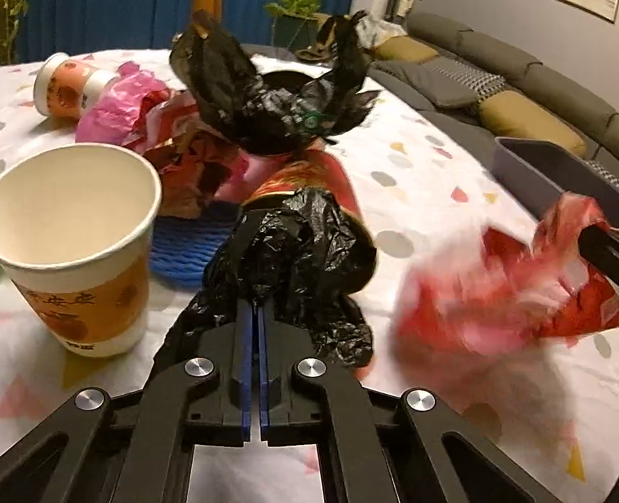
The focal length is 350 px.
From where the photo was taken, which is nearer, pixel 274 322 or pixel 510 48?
pixel 274 322

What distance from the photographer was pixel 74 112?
0.269 metres

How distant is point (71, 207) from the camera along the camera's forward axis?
0.128 metres

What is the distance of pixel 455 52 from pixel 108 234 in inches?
110.49

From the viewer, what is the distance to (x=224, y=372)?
8.2cm

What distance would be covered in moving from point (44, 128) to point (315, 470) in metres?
0.382

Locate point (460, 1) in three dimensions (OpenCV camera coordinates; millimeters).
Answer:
(1381, -2014, 2191)

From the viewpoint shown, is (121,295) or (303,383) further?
(121,295)

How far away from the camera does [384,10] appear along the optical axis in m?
2.809

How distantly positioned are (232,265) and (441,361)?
147 millimetres

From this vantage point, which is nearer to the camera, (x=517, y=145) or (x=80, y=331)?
(x=80, y=331)

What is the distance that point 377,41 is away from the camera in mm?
2398

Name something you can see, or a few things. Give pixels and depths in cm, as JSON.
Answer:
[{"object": "blurred red wrapper", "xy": [505, 291], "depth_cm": 14.4}, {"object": "crumpled black plastic bag", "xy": [292, 262], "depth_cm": 12.2}, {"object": "upright paper cup", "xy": [75, 244], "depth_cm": 13.3}]

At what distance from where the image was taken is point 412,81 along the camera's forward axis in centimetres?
188.0

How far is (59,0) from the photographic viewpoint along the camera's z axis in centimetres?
185.9

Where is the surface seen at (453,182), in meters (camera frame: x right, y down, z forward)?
(0.174, -0.077, 0.388)

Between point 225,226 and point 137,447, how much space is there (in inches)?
6.98

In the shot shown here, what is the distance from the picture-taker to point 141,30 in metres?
2.407
